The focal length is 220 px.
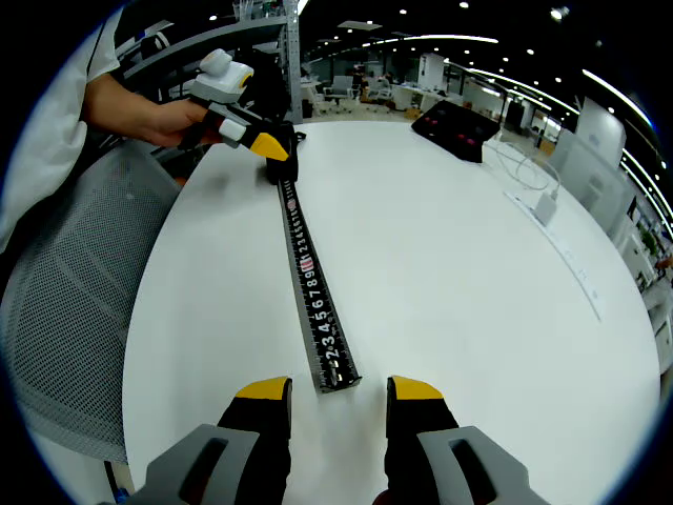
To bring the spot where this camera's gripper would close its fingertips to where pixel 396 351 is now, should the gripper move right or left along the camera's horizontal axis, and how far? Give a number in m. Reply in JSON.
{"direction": "right", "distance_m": 0.036}

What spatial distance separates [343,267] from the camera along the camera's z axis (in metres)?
0.189

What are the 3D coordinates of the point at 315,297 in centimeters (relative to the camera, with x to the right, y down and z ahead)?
(-1.7, 2.2, 16.2)

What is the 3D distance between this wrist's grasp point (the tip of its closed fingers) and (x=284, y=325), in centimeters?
5.5

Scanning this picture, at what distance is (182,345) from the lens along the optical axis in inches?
5.25

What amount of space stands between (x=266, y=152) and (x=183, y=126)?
12.6 cm

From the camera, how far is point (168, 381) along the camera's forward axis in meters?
0.113

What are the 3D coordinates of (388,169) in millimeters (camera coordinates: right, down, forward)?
(76, -150, 314)

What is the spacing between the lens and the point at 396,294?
174 mm

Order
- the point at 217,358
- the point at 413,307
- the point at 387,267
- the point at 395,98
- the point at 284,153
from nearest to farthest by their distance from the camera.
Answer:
the point at 217,358 < the point at 413,307 < the point at 387,267 < the point at 284,153 < the point at 395,98

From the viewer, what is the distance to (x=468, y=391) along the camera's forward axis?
0.398 feet

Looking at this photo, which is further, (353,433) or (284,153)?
(284,153)

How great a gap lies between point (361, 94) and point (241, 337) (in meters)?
4.856

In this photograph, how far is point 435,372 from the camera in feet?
0.434

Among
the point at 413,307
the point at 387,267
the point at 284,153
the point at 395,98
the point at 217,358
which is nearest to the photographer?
the point at 217,358

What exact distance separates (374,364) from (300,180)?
0.806 ft

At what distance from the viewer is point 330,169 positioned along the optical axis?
0.305m

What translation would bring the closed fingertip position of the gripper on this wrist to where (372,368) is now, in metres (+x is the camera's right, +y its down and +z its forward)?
(0.018, 0.005, 0.010)

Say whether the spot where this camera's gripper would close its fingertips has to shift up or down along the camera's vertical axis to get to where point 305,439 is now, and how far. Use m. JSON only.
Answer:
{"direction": "down", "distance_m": 0.041}

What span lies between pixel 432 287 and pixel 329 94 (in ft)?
13.427

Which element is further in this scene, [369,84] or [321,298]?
[369,84]

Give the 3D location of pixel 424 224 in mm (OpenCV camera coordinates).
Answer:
(94, -48, 232)

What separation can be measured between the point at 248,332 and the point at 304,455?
0.306 feet

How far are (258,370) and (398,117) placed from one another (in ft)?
13.157

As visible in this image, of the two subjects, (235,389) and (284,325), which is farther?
(284,325)

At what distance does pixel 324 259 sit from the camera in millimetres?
194

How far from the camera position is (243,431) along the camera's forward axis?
0.054 m
